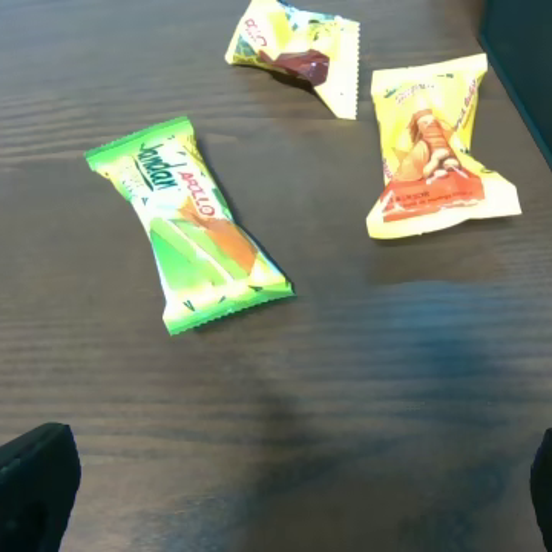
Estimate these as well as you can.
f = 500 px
### Is the green packet at column 221, row 275 to your left, gripper-wise?
[A] Yes [B] No
A

### How far above or below the gripper's pointing line is the crinkly yellow snack packet at column 292, row 40 in the wrist camera image?
[A] 69 millimeters down [B] 69 millimeters up
B

### How much approach distance remains between the fingertips and the crinkly yellow snack packet at column 292, row 40?
[A] 252 millimeters [B] 532 millimeters
A

### From this vantage point, how far off is the green packet at column 221, row 275?
[A] 98 millimeters [B] 212 millimeters
B

